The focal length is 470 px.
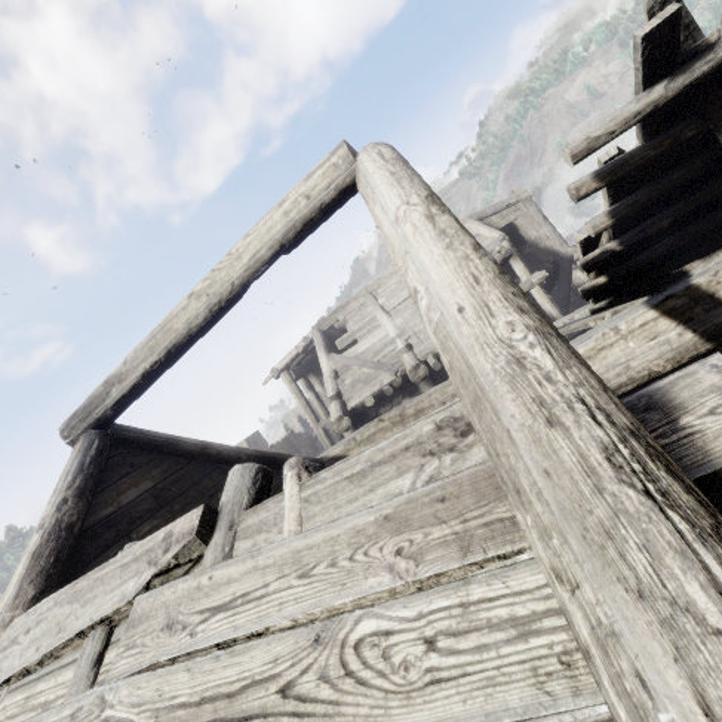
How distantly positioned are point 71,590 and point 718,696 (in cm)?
339

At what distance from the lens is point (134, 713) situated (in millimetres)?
1894

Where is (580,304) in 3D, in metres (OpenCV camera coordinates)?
(12.49, -3.26, 28.03)

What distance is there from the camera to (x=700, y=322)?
599cm

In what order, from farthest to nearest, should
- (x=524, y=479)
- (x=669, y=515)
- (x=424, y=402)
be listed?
(x=424, y=402) → (x=524, y=479) → (x=669, y=515)

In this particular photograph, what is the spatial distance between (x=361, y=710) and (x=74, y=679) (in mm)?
1936

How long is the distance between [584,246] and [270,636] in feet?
21.6

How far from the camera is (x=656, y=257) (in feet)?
23.4

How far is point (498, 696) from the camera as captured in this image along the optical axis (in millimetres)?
1369

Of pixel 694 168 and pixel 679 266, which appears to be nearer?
pixel 694 168

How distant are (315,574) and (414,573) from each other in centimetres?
47

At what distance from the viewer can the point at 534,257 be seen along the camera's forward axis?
59.1 ft

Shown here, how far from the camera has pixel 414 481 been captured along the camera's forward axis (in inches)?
86.9

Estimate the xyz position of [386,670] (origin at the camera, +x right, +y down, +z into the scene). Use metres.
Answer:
(0.08, 1.01, 1.56)

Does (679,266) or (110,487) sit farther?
(679,266)

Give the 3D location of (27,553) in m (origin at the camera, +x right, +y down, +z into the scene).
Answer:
(-3.23, 1.86, 4.40)

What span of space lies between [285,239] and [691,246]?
6544 millimetres

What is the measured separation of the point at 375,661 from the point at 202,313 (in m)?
4.17

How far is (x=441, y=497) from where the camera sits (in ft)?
6.65

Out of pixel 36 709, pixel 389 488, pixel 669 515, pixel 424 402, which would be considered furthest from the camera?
pixel 424 402

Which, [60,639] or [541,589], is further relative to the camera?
[60,639]

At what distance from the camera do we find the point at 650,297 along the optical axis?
22.2 ft

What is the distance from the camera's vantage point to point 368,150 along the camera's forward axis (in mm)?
4194
